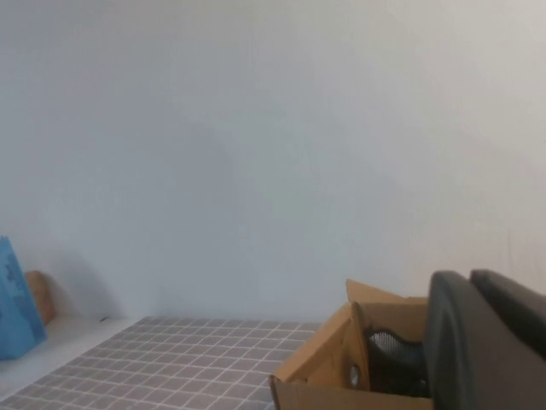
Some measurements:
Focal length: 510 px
Q: Less than 40 cm from the camera: is that where the point at (x=395, y=82) is? Write 1 for yes and 0 for no.
A: 0
Q: Could you estimate how far the point at (x=502, y=56) is from the camera? Report lengths in centimeters.
A: 69
Q: Depth comparison between the point at (x=325, y=263) and the point at (x=141, y=291): which is farther?
A: point at (x=141, y=291)
Q: distance camera the point at (x=274, y=304)
Report lengths in centimeters.
A: 102
